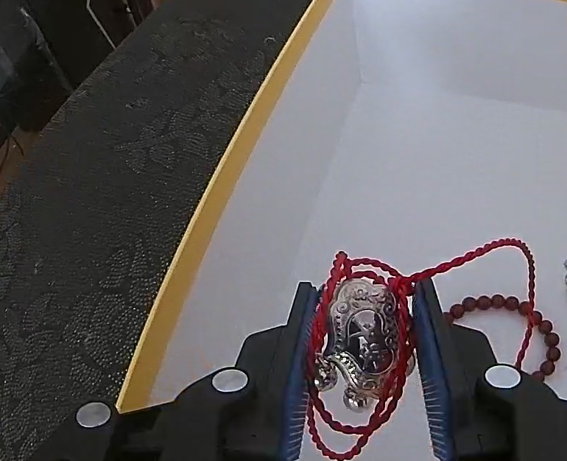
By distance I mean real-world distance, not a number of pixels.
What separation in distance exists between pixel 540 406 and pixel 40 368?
280mm

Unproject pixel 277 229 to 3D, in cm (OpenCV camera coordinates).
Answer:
(-0.3, -0.1, 22.0)

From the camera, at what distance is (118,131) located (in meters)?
0.34

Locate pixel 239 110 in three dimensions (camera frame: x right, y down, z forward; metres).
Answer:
(-0.034, -0.088, 0.329)

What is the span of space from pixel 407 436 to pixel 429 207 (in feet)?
0.43

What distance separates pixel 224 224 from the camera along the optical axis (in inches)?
6.62

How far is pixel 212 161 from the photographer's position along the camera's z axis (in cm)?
30.8

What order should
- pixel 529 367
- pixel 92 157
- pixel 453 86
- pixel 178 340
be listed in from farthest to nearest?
pixel 92 157 > pixel 453 86 > pixel 529 367 > pixel 178 340

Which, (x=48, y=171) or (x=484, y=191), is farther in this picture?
(x=48, y=171)

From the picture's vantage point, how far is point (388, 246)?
0.25 meters

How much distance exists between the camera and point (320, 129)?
25.2cm

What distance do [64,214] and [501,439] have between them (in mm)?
321

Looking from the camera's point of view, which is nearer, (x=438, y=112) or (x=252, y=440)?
(x=252, y=440)

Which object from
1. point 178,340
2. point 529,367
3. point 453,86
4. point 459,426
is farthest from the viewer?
point 453,86

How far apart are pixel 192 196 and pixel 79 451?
24.0cm

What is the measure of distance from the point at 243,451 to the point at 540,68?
0.921ft

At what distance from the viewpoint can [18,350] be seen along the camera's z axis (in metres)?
0.26

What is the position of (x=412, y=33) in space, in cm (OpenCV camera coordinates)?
(8.1, -12.6, 26.1)

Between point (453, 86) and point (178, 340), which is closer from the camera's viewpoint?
point (178, 340)

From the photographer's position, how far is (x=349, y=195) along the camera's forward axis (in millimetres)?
270

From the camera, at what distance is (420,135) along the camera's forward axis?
0.28 m

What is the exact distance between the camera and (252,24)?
0.39 m

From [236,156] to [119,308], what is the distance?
14.8 centimetres
